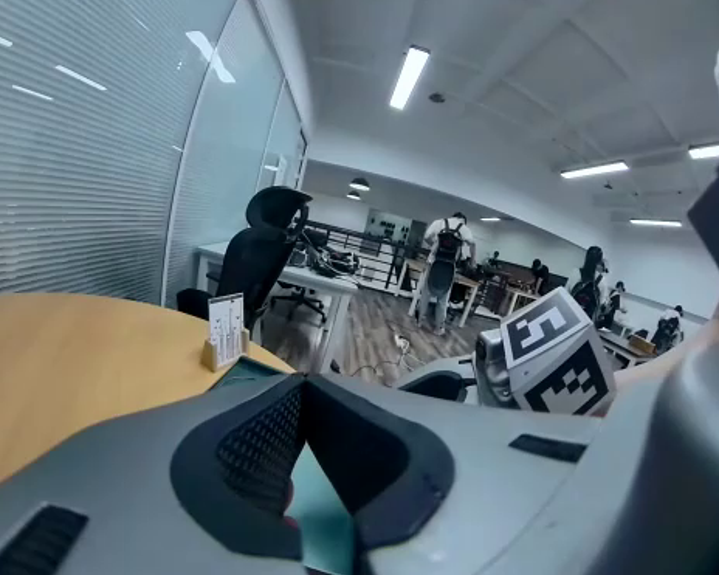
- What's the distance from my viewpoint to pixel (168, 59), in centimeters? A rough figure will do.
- 48 centimeters.
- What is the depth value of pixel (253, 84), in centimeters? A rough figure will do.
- 121 centimeters.
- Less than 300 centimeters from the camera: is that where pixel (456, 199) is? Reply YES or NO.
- NO.
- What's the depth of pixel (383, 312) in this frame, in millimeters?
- 3706 millimeters.
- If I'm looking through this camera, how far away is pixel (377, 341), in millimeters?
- 2682 millimeters.
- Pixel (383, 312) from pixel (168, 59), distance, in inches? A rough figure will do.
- 144 inches.
